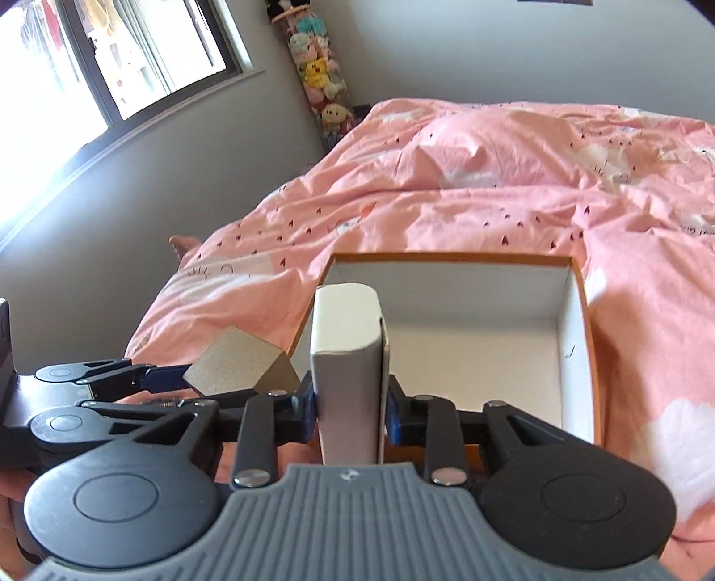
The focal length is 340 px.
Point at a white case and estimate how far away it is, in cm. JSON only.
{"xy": [349, 376], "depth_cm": 10.5}
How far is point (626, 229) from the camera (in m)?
0.39
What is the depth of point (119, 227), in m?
1.14
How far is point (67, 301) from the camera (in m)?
0.97
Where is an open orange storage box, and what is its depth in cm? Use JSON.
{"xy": [586, 340], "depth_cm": 25.8}
